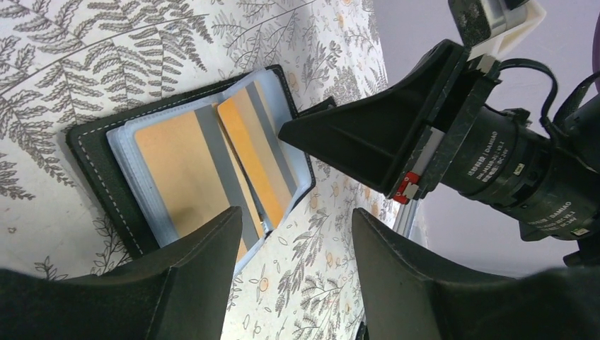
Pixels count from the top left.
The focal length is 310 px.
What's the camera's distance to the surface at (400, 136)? 19.2 cm
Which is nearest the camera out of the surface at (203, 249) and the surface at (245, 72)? the surface at (203, 249)
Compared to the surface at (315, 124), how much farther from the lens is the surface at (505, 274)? 46.7 cm
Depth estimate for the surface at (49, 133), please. 10.8 cm
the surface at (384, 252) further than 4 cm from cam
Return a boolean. true
